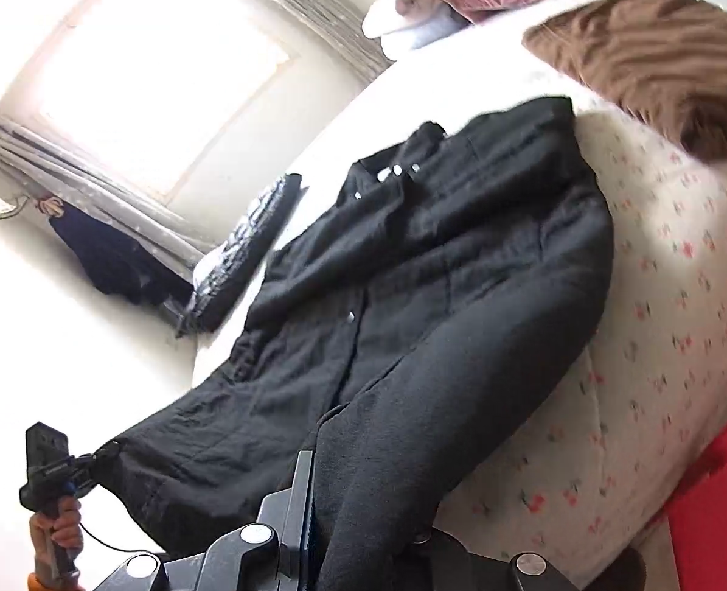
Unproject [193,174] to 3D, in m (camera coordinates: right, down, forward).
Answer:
(-1.143, -0.886, 2.321)

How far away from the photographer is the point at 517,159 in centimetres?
35.8

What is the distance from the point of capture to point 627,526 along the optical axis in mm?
164

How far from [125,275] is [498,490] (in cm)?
246.3

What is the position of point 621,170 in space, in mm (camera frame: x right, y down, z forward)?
(268, -144, 309)

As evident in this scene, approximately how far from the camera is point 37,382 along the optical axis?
1188mm

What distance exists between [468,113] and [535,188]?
1.282 feet

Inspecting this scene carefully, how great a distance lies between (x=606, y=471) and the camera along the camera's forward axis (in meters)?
0.18

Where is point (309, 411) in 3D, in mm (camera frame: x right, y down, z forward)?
(-54, 118, 365)

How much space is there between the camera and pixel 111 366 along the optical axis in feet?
5.36

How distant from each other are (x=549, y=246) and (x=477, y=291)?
7.5 cm

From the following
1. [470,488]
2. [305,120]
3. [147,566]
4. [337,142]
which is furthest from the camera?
[305,120]

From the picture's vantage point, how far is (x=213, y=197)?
241.4 centimetres

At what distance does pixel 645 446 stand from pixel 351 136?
1.16 m

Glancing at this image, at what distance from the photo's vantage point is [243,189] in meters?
2.48

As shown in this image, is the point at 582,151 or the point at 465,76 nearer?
the point at 582,151

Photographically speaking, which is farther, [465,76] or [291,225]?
[291,225]

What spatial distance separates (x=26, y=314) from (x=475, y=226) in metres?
2.15

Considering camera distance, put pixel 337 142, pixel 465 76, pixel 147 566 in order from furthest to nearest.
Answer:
pixel 337 142 → pixel 465 76 → pixel 147 566

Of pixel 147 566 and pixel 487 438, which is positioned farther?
pixel 487 438

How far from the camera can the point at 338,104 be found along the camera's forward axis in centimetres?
250.3

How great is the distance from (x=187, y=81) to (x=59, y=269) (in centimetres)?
154.0

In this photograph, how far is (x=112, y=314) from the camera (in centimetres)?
194.3
